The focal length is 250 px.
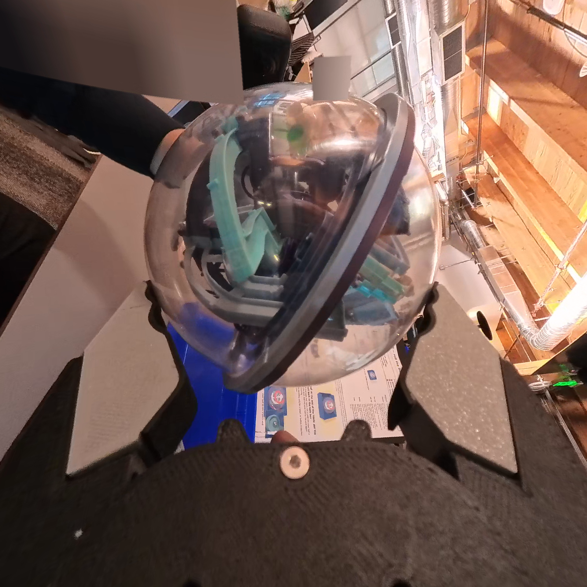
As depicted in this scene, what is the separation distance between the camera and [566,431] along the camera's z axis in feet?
15.602

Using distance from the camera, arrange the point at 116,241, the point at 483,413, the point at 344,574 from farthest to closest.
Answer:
the point at 116,241
the point at 483,413
the point at 344,574

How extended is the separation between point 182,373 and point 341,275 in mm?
57

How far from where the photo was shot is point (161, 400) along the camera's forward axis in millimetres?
65

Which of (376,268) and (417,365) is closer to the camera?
(417,365)

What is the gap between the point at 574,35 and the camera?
8.311ft

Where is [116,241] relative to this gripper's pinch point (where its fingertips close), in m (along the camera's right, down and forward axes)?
(-0.360, -0.091, 0.347)

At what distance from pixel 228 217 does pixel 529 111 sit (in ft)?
15.757

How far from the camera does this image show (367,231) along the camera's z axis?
0.080 meters

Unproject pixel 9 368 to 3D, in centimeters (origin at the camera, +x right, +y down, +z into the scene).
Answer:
(-37.7, 9.9, 32.6)

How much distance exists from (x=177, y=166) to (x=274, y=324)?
0.270 feet

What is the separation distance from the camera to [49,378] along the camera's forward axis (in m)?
0.357

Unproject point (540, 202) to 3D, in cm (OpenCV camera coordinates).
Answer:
(373.4, -137.2, 371.6)

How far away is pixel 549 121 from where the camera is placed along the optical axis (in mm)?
2917

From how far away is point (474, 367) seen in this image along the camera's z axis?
76 millimetres

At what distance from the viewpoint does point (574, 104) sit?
2.841 meters

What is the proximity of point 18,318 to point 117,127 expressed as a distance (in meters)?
0.300

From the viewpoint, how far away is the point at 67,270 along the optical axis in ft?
1.360

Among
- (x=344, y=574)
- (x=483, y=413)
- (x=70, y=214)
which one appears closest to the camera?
(x=344, y=574)

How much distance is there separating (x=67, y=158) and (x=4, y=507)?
1.658 m

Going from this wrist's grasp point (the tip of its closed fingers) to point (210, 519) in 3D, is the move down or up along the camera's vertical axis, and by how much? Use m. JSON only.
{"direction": "down", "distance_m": 0.053}

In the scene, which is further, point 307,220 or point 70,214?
point 70,214

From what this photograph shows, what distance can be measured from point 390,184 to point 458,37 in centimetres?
549.4

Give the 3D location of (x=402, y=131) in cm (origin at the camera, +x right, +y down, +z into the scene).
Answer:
(3.9, -5.8, 8.8)

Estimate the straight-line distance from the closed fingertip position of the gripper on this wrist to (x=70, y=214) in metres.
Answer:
0.511

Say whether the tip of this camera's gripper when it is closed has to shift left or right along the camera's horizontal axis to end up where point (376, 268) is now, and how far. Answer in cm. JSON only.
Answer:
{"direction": "right", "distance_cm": 3.3}
